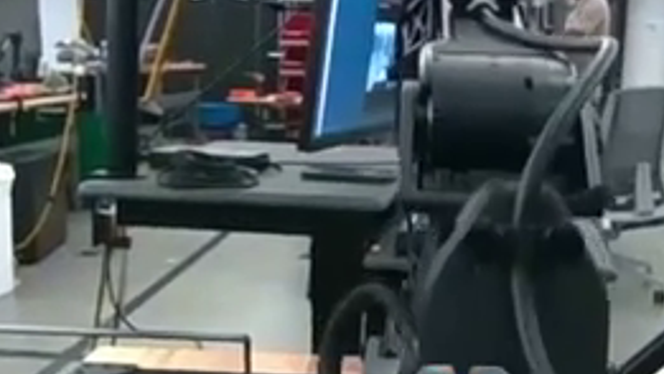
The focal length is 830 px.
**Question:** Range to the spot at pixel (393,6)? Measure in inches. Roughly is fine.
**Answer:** 49

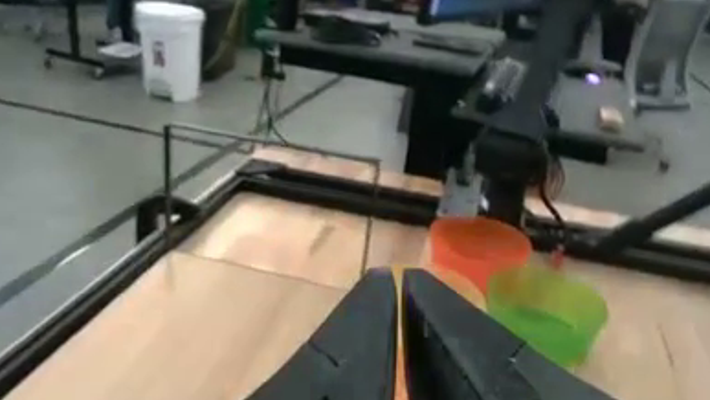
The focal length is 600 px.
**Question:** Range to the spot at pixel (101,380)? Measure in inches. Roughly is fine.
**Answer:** 17

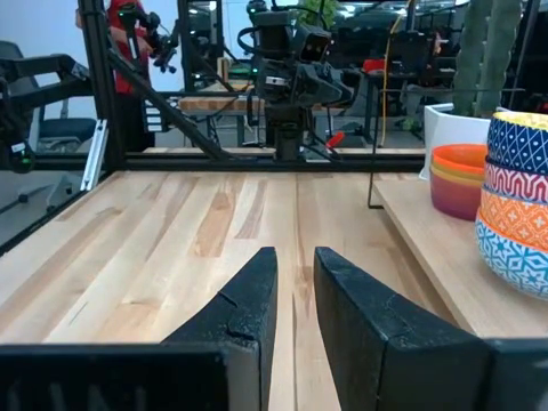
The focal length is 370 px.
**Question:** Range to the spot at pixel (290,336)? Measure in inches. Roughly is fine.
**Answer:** 13

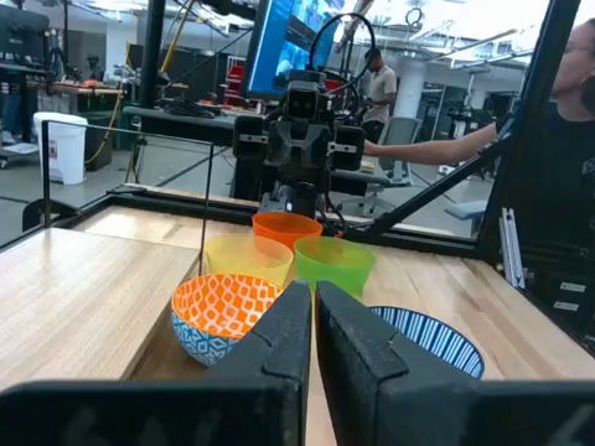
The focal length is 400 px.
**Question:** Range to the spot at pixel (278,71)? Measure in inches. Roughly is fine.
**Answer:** 45

